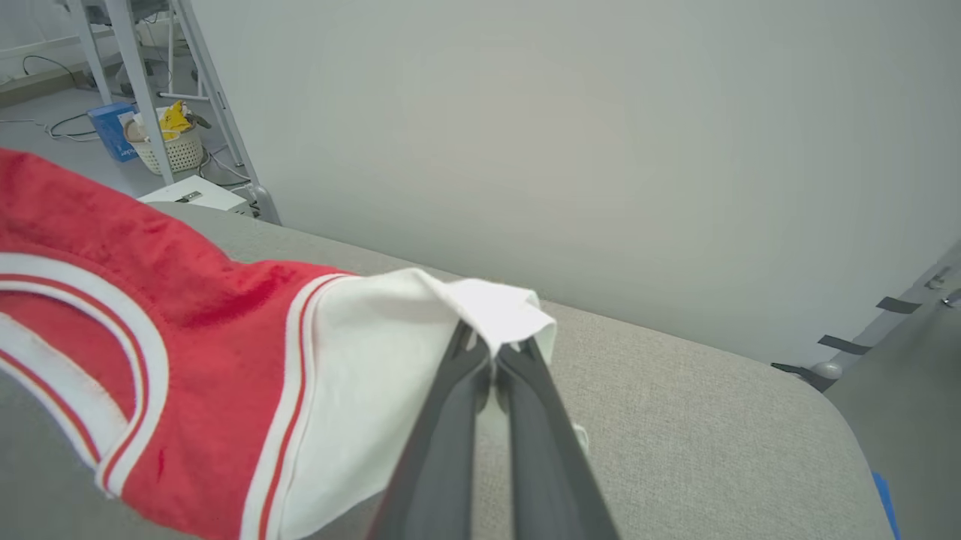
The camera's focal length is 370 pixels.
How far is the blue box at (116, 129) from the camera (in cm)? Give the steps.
Physical span ≈ 21.6 cm
Edges: (109, 105), (125, 160)
Apparent span = √((125 − 109)² + (160 − 105)²) = 57 px
Distance = focal length × physical span ÷ apparent span = 370 × 21.6 ÷ 57 = 140.2 cm
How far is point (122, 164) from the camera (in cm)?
152.8
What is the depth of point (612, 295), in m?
0.65
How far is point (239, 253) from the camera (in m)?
0.50
